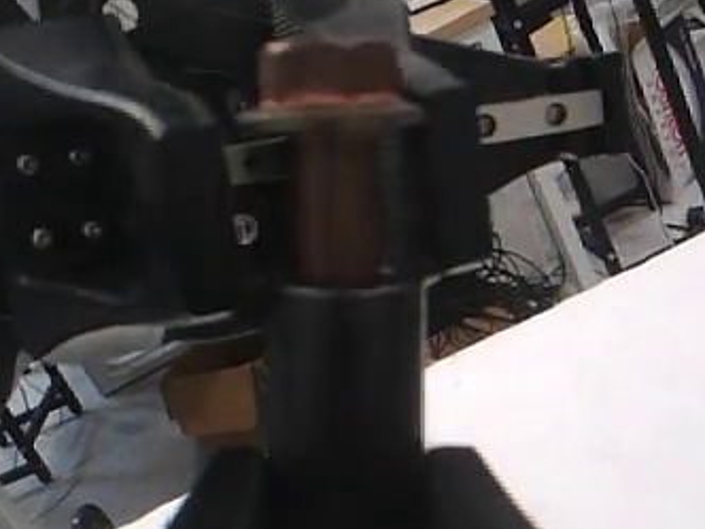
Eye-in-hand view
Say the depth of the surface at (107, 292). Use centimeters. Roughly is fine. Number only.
13

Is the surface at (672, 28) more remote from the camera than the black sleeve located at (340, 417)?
Yes

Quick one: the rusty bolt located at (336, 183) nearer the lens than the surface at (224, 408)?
Yes

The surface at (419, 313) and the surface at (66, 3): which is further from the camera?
surface at (66, 3)

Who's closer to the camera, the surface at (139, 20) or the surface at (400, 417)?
surface at (400, 417)

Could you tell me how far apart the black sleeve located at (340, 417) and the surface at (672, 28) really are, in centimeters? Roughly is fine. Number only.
258

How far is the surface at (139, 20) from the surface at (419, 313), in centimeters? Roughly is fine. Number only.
10

